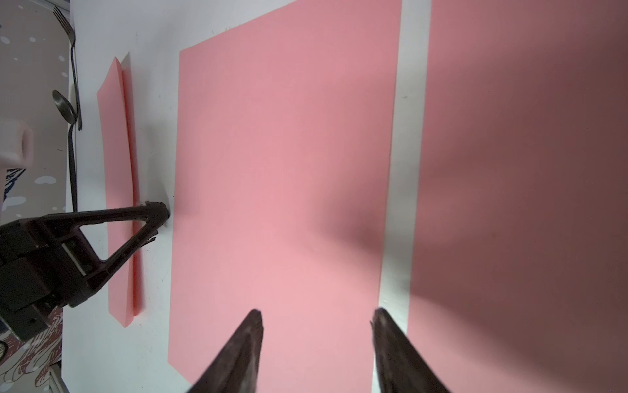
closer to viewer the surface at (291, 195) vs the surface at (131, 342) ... surface at (291, 195)
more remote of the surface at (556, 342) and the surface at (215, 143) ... surface at (215, 143)
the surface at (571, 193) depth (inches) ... 3.2
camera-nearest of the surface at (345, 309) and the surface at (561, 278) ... surface at (561, 278)
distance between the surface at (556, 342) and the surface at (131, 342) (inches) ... 15.2
